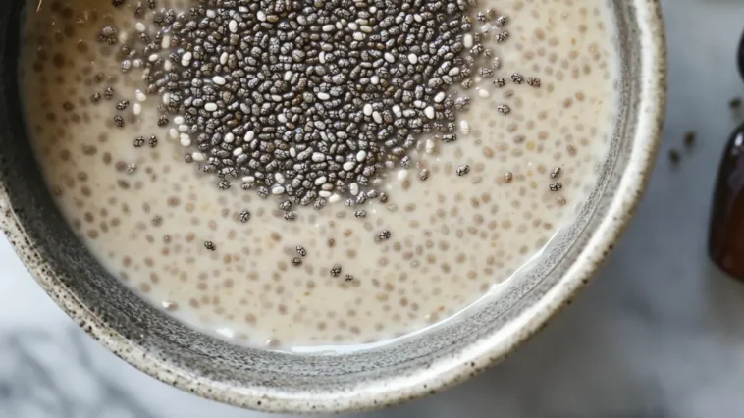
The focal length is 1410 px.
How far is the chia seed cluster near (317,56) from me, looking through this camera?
Around 10.0 inches.
